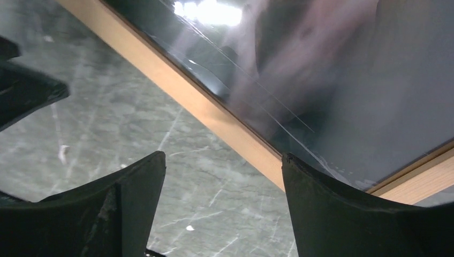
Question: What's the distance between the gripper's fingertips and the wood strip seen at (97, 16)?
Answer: About 5.6 inches.

